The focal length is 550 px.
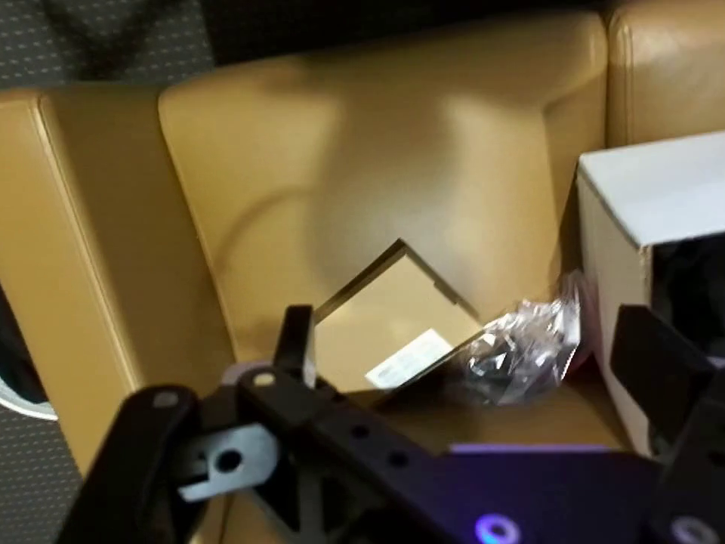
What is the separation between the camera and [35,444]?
4.450ft

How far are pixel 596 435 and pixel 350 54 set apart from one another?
1.923 ft

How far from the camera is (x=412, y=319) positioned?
786 millimetres

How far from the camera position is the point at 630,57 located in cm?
68.2

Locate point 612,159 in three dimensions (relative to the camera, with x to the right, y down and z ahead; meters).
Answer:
(0.305, -0.137, 0.678)

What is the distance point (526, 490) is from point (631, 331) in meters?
0.08

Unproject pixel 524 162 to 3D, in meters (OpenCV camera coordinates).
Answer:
(0.210, -0.143, 0.719)

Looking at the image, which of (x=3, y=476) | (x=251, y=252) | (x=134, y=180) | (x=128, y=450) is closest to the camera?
(x=128, y=450)

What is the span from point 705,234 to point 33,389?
3.387 feet

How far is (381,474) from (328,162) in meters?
0.67

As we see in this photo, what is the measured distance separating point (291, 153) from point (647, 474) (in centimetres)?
67.9

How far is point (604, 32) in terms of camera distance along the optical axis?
0.69 metres

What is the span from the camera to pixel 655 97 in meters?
0.69

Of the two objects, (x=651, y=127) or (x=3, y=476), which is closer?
(x=651, y=127)

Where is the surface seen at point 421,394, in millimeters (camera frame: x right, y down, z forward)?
(91, 190, 860)

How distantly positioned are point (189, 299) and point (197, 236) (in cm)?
10.3

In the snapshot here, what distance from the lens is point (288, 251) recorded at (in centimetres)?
77.9

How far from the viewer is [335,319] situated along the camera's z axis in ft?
2.58

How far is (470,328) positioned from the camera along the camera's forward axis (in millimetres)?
789

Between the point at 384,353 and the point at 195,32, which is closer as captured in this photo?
the point at 384,353

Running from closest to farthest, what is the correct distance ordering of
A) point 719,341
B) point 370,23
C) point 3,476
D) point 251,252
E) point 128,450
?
1. point 128,450
2. point 719,341
3. point 251,252
4. point 370,23
5. point 3,476

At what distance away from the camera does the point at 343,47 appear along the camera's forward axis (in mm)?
726

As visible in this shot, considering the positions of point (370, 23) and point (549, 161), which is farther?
point (370, 23)
